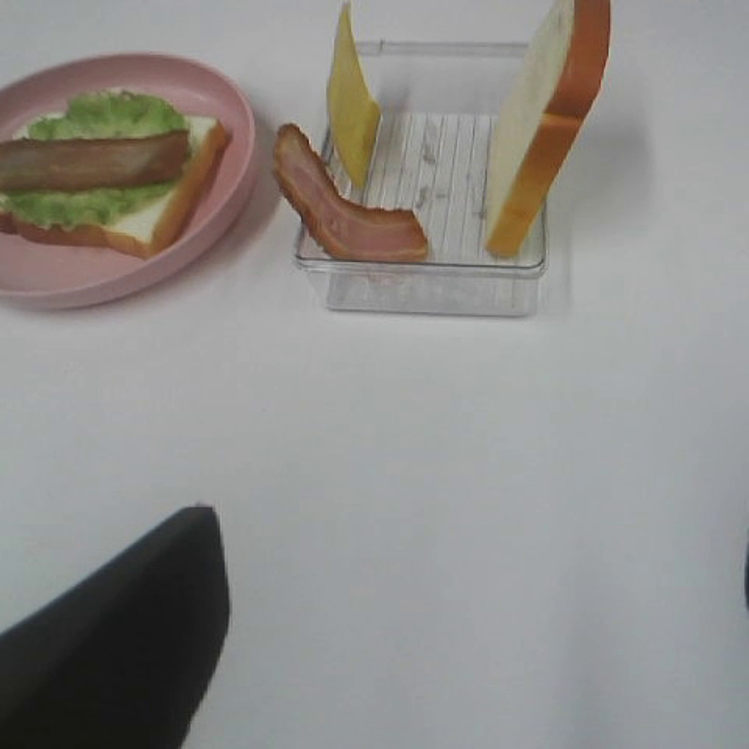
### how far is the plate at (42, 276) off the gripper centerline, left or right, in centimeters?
Probably 24.3 centimetres left.

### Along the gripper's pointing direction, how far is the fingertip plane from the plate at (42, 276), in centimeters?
Approximately 34.6 centimetres.

